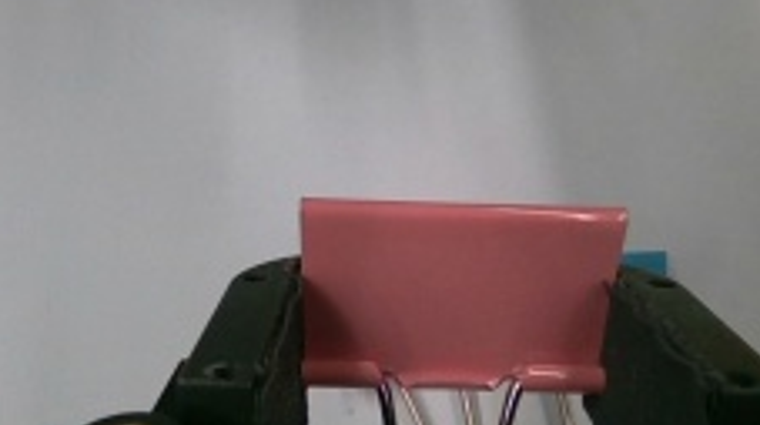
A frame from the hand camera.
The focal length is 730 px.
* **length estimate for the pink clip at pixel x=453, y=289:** 35 millimetres
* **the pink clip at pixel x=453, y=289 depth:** 84 millimetres
